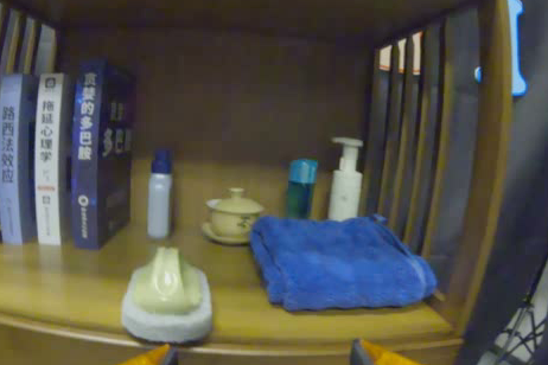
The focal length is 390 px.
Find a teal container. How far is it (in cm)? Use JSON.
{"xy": [301, 186], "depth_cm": 53.3}
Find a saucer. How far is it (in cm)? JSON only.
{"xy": [229, 239], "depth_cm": 52.0}
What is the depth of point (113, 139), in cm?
49.2
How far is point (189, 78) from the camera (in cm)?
58.3
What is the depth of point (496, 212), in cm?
28.2
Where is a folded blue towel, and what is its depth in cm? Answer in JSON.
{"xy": [337, 262], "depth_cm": 35.3}
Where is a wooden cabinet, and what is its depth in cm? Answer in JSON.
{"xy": [214, 119], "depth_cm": 60.0}
